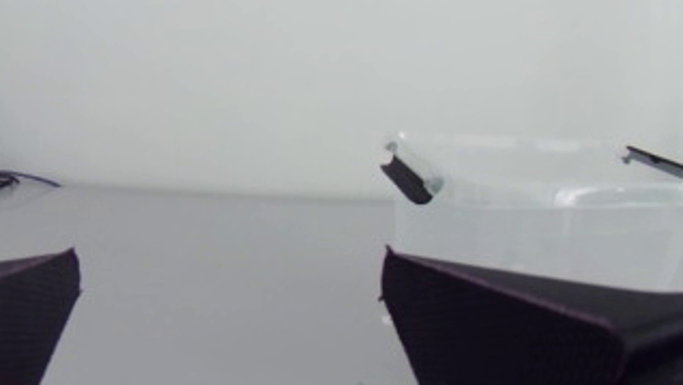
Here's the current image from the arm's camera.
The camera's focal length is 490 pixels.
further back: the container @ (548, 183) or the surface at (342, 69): surface at (342, 69)
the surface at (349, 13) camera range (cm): 74.5
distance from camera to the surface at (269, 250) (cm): 59.6
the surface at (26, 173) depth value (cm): 71.8
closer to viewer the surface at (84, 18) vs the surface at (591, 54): surface at (84, 18)
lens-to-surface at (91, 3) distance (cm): 66.0
